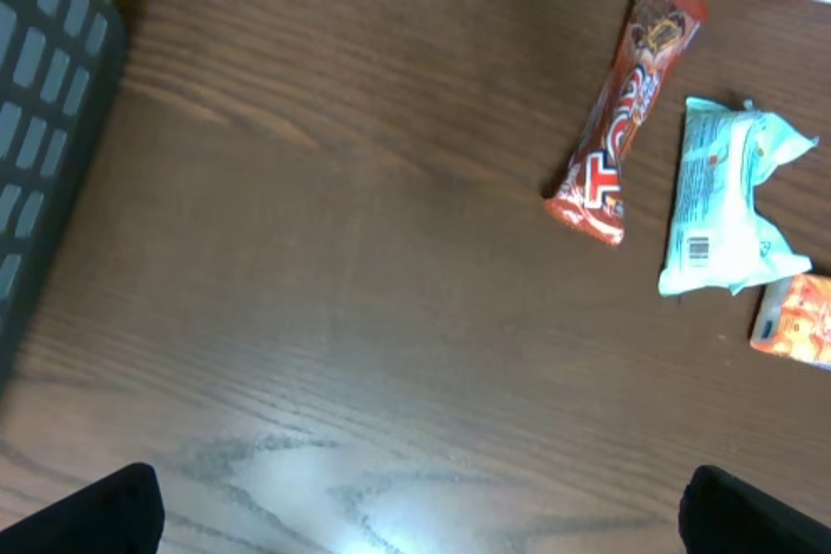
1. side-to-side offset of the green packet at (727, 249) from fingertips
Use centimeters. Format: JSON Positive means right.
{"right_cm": 18.4}
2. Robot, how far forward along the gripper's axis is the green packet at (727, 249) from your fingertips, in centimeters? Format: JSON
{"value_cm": 23.5}
